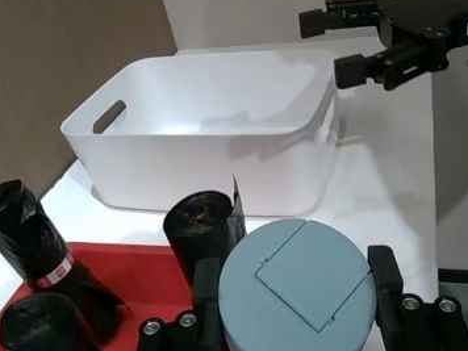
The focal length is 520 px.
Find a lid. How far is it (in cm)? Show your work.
Pixel: (292, 301)
Edges: (220, 306), (374, 293)
Apparent size = sqrt((374 - 220)**2 + (306 - 293)**2) = 155 px
Actual size ~ 4.9 cm
Depth = focal length * actual size / apparent size = 520 * 4.9 / 155 = 16.4 cm
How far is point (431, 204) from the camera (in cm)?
55.0
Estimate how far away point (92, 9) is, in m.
0.81
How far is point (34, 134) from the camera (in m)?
0.68
